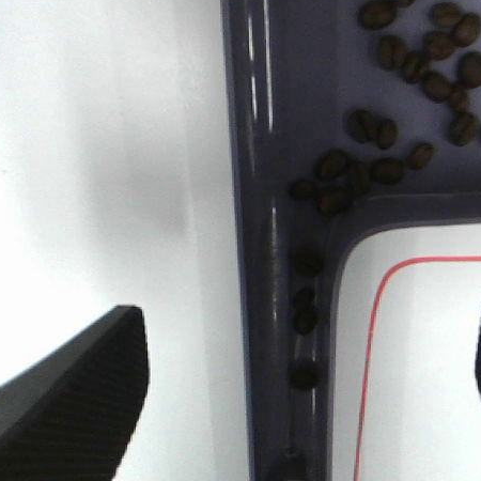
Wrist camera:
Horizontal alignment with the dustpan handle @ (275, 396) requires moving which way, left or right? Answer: left
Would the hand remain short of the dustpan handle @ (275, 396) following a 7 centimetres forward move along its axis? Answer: nope
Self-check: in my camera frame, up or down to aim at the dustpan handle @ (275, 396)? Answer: down
